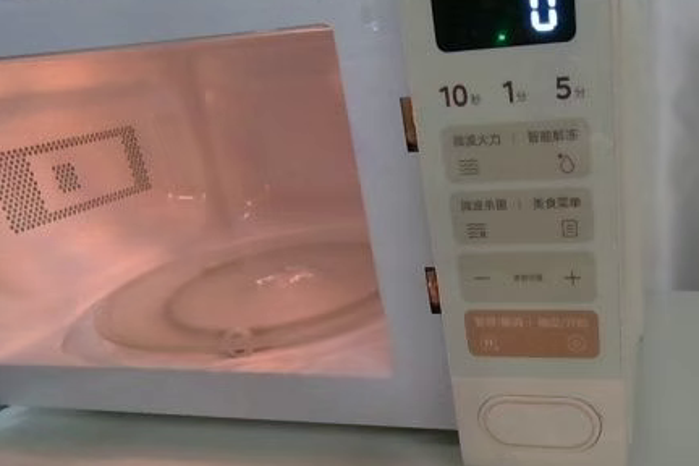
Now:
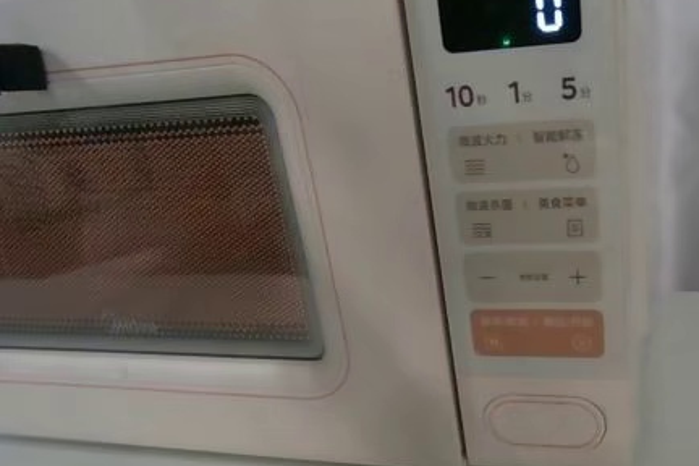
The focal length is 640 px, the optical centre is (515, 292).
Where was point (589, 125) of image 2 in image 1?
[584, 125]
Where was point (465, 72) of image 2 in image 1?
[459, 71]
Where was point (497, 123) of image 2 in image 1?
[491, 123]
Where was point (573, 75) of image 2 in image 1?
[568, 74]
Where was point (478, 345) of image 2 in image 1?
[472, 346]
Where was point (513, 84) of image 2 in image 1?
[507, 84]
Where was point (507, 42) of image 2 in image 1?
[500, 42]
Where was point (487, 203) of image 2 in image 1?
[482, 202]
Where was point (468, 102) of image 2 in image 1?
[462, 102]
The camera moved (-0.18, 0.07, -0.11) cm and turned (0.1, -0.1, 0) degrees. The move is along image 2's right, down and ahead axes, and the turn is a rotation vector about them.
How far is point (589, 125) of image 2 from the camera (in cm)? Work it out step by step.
Same point in image 1: (584, 125)
Lens distortion: small
Without the rotation = (584, 125) rotated by (-0.1, 0.1, 0) degrees = (585, 126)
Parallax in x = 585 - 589 = -4 px, too small to triangulate
Depth ≈ 24.0 cm
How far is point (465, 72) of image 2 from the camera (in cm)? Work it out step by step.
Same point in image 1: (459, 71)
Lens distortion: small
Without the rotation = (459, 71) rotated by (-0.1, 0.1, 0) degrees = (460, 72)
Parallax in x = 460 - 465 = -5 px, too small to triangulate
Depth ≈ 24.1 cm
